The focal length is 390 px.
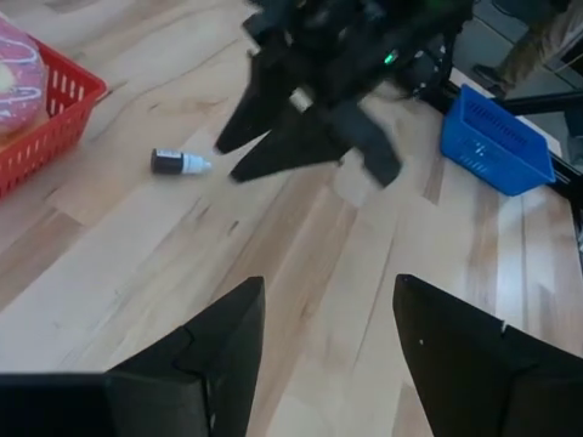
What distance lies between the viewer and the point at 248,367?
8.4cm

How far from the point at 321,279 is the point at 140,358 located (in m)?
0.283

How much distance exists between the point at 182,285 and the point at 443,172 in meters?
0.381

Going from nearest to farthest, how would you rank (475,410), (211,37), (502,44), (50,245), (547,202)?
(475,410) < (50,245) < (211,37) < (547,202) < (502,44)

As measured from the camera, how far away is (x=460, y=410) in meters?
0.072

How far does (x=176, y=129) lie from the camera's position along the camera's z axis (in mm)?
370

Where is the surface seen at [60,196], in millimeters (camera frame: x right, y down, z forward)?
(-168, -16, 286)

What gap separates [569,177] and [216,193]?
0.592m

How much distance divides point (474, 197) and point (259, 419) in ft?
1.318

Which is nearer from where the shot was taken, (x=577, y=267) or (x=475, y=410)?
(x=475, y=410)

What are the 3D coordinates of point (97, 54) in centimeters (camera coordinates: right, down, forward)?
(-18.8, -16.0, 38.4)

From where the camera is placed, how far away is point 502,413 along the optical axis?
0.060 m

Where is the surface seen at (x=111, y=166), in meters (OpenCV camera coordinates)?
(-0.145, -0.041, 0.318)

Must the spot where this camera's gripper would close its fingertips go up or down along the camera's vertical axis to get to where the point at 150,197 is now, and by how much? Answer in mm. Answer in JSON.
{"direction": "up", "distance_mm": 37}

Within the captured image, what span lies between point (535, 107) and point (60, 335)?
0.635 meters

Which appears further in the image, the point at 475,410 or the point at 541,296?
the point at 541,296

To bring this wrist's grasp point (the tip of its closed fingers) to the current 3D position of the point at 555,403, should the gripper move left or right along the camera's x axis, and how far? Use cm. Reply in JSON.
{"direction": "right", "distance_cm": 2.2}

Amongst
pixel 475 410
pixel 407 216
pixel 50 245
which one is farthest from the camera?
pixel 407 216

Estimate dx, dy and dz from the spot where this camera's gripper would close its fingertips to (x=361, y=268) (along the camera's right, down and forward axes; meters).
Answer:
(0.053, 0.027, 0.256)

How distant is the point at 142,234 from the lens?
0.296 metres

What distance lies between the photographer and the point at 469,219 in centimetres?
48.2

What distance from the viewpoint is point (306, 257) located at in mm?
345

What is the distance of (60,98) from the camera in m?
0.301

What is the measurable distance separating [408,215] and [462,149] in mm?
159

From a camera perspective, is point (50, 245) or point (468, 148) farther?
point (468, 148)

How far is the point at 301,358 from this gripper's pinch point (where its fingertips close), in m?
0.200

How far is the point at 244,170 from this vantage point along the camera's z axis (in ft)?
0.951
